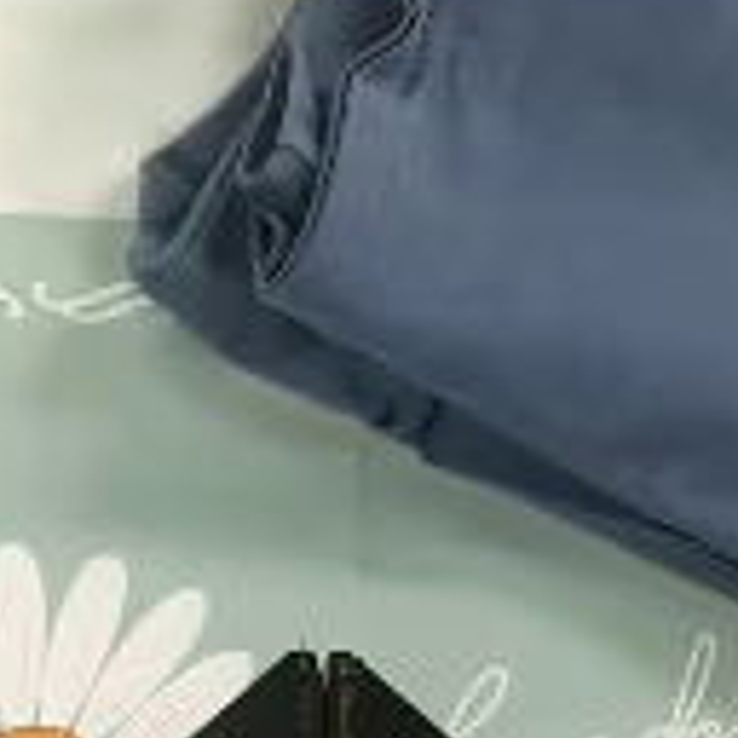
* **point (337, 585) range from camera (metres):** 0.330
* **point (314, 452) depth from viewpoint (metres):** 0.330
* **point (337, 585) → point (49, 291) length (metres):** 0.096
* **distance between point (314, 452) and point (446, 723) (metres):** 0.076
